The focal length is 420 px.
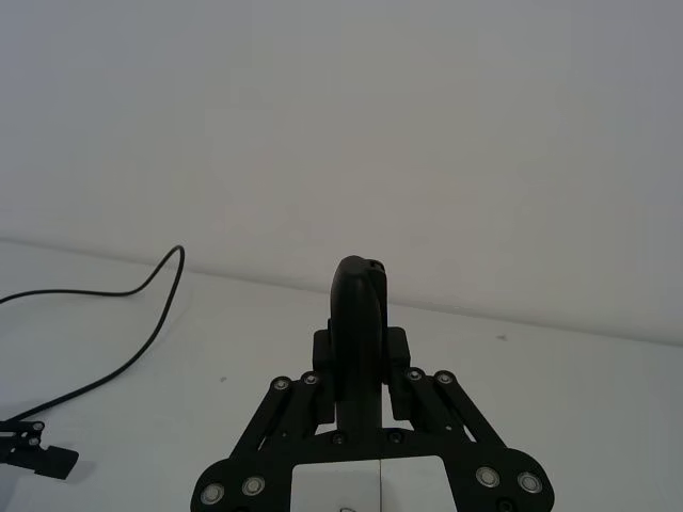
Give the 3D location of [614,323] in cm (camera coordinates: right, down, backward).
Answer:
(31.4, 7.9, -48.2)

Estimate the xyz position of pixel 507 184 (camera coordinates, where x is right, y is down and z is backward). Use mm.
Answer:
(170, -75, -433)

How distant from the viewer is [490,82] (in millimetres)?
396

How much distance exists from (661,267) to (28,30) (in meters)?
0.763

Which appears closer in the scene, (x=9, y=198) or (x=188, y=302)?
(x=188, y=302)

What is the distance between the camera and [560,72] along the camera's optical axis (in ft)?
1.241

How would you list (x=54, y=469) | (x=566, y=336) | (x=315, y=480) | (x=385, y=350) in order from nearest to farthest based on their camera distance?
(x=315, y=480), (x=385, y=350), (x=54, y=469), (x=566, y=336)

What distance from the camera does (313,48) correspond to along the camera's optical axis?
42.2 cm

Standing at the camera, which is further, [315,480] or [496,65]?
[496,65]

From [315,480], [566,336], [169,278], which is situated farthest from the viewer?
[169,278]

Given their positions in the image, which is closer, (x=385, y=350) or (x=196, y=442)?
(x=385, y=350)

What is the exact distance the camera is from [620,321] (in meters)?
0.479

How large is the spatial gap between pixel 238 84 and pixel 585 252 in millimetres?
415

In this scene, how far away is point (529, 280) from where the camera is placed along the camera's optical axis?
1.551 ft

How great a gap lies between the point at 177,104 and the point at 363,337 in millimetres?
443

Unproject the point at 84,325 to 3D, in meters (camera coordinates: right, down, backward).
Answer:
(-0.298, 0.081, -0.479)

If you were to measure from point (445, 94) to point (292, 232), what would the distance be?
0.239 meters

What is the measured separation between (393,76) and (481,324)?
295mm

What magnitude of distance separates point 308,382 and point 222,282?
0.437 metres

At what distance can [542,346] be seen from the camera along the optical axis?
46.9cm

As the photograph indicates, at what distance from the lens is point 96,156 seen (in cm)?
55.0

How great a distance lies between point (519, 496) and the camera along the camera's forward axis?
0.097 m

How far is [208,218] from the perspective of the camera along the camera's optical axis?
55.2 cm
